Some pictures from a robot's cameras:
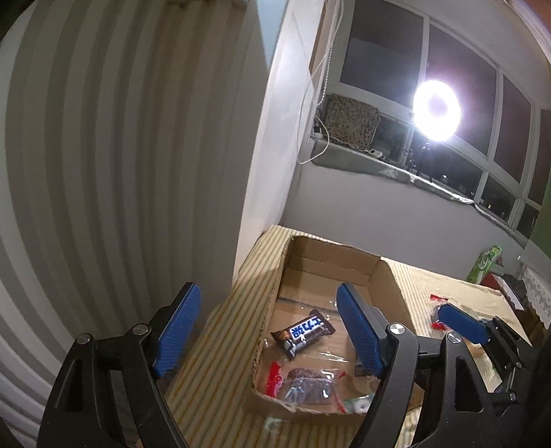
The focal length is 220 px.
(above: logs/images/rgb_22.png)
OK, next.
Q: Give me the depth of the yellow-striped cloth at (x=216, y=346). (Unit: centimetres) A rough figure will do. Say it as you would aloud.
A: twenty centimetres
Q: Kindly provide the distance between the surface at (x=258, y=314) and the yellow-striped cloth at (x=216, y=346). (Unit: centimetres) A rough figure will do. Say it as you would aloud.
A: seven centimetres
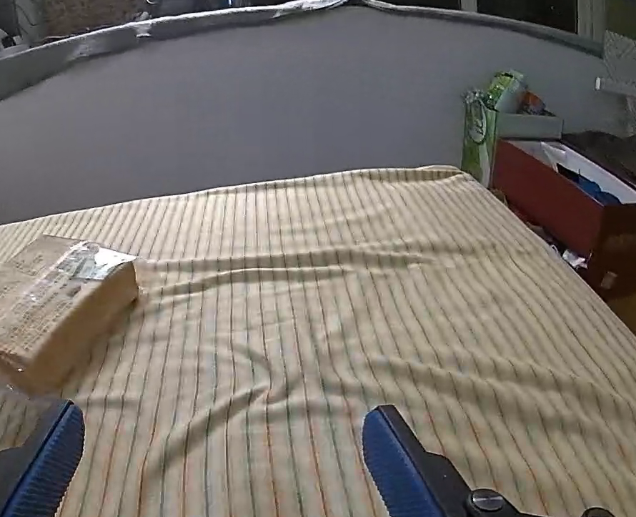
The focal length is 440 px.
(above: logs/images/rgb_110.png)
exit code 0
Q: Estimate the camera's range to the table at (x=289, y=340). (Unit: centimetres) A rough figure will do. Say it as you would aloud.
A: twenty-three centimetres
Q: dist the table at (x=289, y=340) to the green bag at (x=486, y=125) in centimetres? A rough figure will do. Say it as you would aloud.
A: seventy-five centimetres
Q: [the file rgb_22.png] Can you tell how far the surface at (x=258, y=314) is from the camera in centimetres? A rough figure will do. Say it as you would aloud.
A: twenty-six centimetres
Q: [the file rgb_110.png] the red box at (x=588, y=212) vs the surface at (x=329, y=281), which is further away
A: the red box at (x=588, y=212)
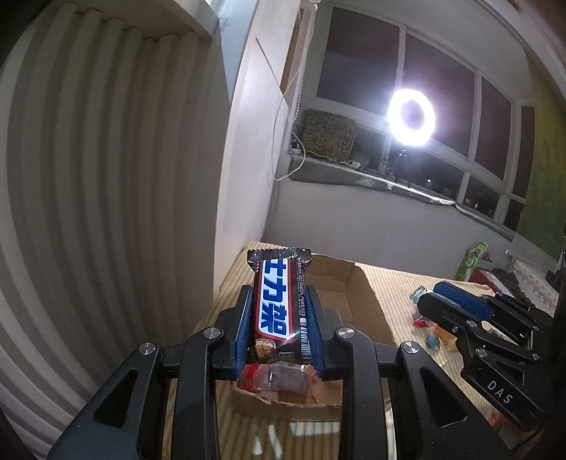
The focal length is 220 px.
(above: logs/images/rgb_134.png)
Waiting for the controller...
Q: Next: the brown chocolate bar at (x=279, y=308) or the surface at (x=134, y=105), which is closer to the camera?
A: the brown chocolate bar at (x=279, y=308)
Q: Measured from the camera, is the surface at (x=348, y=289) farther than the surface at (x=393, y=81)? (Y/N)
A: N
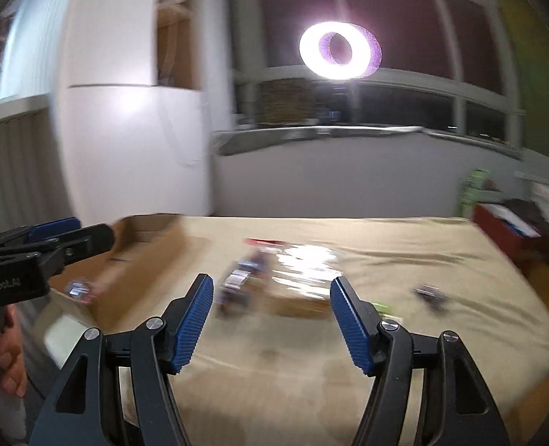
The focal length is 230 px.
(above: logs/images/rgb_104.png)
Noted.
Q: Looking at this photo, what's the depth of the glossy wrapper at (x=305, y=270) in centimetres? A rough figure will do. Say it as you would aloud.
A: twenty-seven centimetres
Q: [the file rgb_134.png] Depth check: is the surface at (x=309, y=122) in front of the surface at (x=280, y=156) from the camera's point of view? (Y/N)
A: N
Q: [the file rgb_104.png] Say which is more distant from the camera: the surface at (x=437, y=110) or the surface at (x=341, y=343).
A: the surface at (x=437, y=110)
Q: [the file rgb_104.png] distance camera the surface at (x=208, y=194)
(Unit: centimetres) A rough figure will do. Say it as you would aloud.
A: ninety-one centimetres
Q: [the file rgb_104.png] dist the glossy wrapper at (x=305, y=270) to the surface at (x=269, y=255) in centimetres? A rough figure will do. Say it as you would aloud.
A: six centimetres
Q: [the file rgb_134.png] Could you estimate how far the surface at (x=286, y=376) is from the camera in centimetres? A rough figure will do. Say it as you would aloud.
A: eighteen centimetres
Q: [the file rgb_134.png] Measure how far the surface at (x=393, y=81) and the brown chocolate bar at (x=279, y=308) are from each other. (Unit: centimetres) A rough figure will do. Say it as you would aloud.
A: one hundred eighty-four centimetres
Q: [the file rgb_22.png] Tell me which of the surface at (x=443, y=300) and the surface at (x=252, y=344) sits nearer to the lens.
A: the surface at (x=252, y=344)
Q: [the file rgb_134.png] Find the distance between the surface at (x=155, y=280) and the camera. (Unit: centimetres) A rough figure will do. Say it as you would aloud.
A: thirty centimetres
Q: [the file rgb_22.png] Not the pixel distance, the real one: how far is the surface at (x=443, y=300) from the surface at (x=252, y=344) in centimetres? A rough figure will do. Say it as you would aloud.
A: thirty-five centimetres
